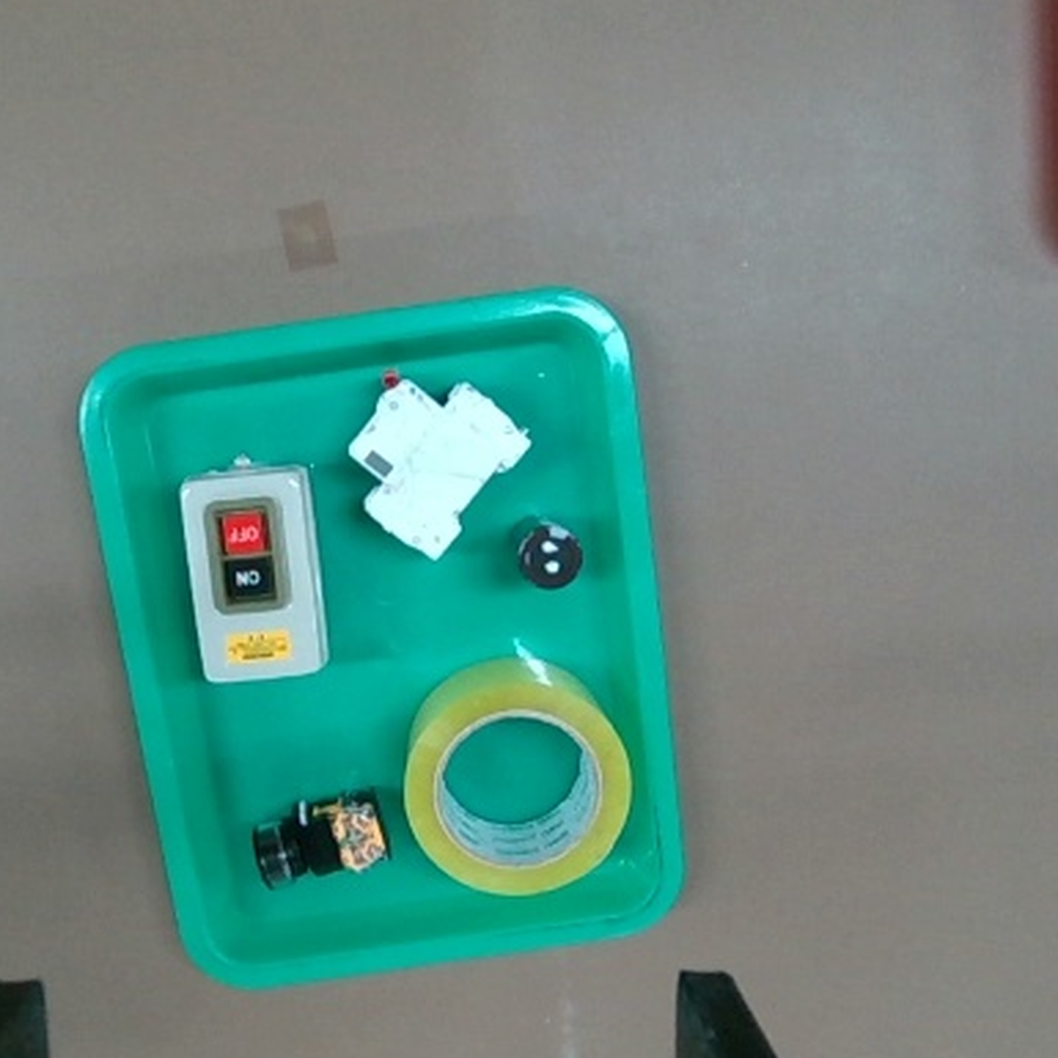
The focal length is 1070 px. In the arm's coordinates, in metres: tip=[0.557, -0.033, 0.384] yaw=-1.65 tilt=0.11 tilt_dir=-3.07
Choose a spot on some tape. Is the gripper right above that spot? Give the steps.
Tape: at (539, 856)
Going straight down, the gripper lands at: (401, 569)
Error right in the picture ≈ 0.066 m
Error up in the picture ≈ -0.140 m
Picture right, in the arm's axes = (cos(yaw), sin(yaw)) = (cos(-1.65), sin(-1.65)) = (-0.079, -0.997)
Picture up, in the arm's axes = (-sin(yaw), cos(yaw)) = (0.997, -0.079)
Move = error right · picture right + error up · picture up = 0.066 · (-0.079, -0.997) + (-0.140) · (0.997, -0.079) = (-0.145, -0.055) m
New position = tip + move = (0.557, -0.033) + (-0.145, -0.055) = (0.412, -0.088) m
Distance to move = √((-0.145)² + (-0.055)²) = 0.155 m
Lined up (within 0.02 m)? 0.155 ≥ 0.02, so no
